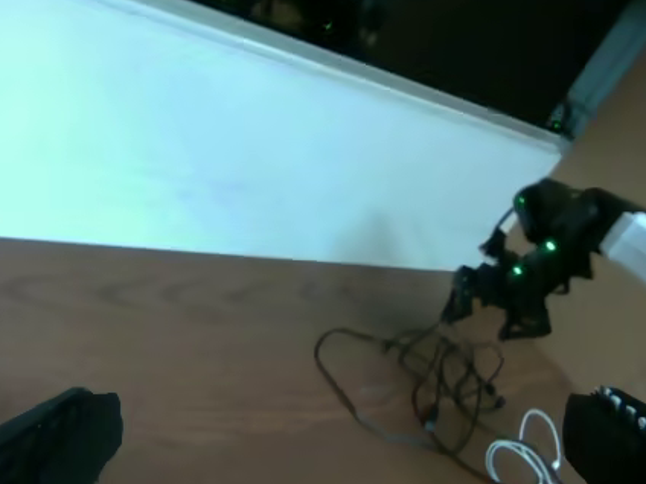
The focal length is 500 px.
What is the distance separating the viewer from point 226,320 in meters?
0.755

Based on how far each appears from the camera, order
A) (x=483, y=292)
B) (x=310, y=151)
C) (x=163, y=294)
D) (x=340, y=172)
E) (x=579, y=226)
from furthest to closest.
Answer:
(x=340, y=172) > (x=310, y=151) > (x=163, y=294) > (x=483, y=292) > (x=579, y=226)

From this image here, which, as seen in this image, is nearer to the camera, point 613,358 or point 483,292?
point 483,292

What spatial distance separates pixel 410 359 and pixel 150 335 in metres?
0.432

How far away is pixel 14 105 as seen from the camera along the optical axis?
60.1 centimetres

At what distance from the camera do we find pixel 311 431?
655 mm

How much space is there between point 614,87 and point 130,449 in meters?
1.063

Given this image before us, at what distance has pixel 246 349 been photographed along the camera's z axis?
72.3 centimetres

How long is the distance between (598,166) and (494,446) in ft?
1.996

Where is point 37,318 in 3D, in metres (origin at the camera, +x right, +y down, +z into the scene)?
(-0.353, 0.095, 0.624)

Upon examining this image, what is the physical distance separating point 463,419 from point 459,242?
1.461 feet

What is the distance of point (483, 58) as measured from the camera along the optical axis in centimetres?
92.4

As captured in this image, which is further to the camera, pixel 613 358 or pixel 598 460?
pixel 613 358

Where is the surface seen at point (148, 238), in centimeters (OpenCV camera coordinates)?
(-27.5, -0.6, 79.4)

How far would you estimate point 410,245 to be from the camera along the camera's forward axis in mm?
1061

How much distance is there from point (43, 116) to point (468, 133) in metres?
0.686

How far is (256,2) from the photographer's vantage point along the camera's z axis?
69.6 cm

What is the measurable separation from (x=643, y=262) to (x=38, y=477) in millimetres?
532

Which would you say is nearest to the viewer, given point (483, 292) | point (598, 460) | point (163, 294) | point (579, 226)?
point (598, 460)

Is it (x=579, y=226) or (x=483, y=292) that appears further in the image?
(x=483, y=292)

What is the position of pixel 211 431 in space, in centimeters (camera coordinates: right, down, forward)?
(-13.4, 22.7, 59.8)

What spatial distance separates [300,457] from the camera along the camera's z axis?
62.0cm

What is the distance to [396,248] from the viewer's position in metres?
1.053
